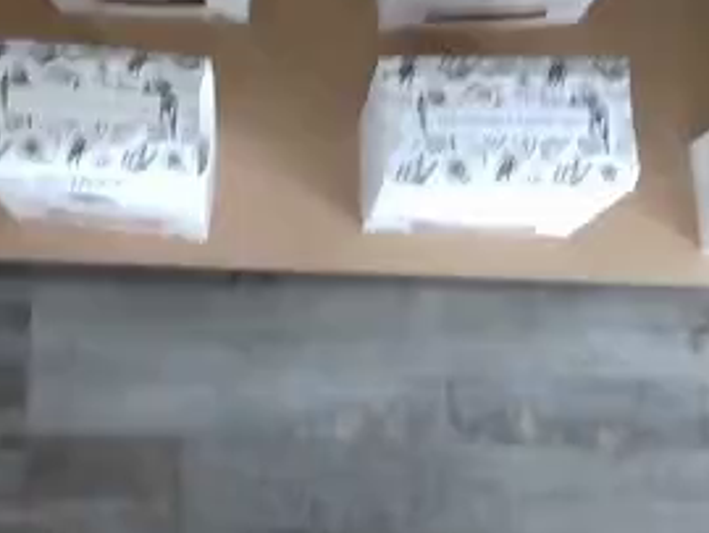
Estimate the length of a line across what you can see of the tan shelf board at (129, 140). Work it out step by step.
Physical size ~ 15.2 cm
Edges: (125, 262), (133, 23)
Apparent size = sqrt((133 - 125)**2 + (262 - 23)**2) = 239 px
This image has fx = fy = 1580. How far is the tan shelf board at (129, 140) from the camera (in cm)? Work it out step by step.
Distance from the camera = focal length * physical size / apparent size = 1580 * 15.2 / 239 = 100.5 cm
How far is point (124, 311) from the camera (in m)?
1.031
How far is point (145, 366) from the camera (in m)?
1.020
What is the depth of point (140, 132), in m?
0.790
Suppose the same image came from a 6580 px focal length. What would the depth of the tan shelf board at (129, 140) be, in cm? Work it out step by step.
Distance from the camera = focal length * physical size / apparent size = 6580 * 15.2 / 239 = 418.5 cm
